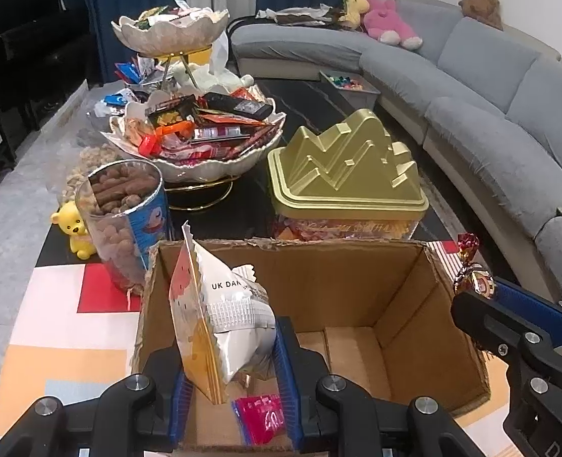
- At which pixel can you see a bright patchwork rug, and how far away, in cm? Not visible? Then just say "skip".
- [62, 307], 31.9 centimetres
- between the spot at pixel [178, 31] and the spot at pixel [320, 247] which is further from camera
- My answer is the spot at pixel [178, 31].
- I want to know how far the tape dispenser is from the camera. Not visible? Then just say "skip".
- skip
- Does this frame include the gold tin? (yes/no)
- yes
